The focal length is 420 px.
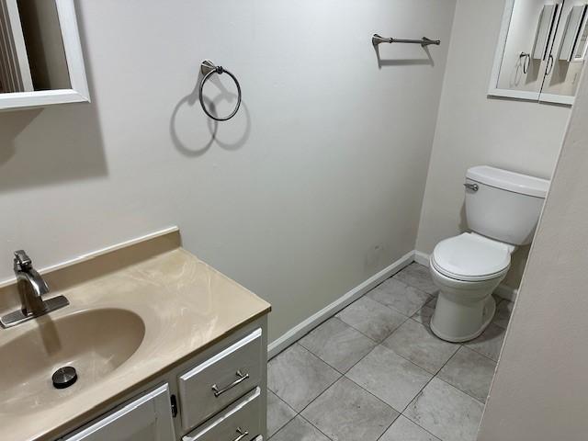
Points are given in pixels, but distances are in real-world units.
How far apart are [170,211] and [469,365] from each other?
1.65 meters

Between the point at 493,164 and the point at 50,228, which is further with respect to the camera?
the point at 493,164

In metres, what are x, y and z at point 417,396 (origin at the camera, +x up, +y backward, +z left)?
(-0.80, -1.92, -0.56)

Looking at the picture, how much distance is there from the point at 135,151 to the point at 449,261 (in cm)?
159

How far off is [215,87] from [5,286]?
33.4 inches

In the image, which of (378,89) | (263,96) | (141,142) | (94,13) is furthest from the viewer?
(378,89)

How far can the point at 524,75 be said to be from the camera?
7.30 ft

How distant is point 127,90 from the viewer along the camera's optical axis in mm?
1196

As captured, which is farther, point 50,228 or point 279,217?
point 279,217

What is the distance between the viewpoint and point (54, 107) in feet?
3.52

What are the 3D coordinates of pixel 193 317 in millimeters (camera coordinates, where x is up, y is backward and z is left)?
(-262, -1136, 272)

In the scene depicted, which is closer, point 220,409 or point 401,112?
point 220,409

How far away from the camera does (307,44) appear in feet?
5.42

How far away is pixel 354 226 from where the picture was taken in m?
2.33

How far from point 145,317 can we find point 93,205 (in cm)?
38

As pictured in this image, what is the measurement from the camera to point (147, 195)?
1348mm

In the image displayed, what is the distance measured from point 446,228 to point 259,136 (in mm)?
1691

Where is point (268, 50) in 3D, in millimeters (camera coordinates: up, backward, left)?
(616, -1520, 91)

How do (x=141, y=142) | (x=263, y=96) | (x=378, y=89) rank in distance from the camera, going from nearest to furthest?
(x=141, y=142), (x=263, y=96), (x=378, y=89)

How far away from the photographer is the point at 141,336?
1126 millimetres

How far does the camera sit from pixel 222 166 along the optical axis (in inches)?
60.2

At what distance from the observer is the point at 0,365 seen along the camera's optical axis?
102 centimetres

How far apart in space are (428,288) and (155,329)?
6.74 ft
